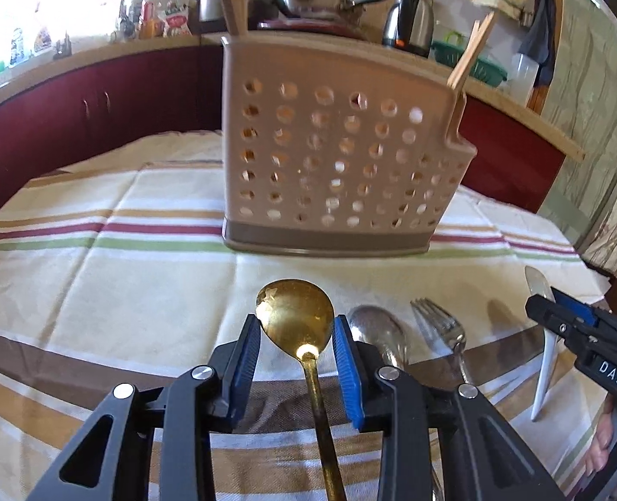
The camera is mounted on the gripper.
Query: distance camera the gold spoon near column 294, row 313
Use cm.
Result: approx. 12.0 cm
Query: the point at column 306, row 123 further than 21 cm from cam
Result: nope
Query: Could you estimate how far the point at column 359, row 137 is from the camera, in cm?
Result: approx. 14.4 cm
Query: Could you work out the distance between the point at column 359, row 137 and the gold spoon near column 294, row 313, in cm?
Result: approx. 10.4 cm
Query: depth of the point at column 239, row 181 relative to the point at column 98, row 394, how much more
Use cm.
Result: approx. 6.4 cm
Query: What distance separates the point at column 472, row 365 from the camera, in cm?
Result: approx. 15.1 cm
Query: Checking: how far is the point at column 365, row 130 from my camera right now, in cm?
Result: approx. 14.1 cm
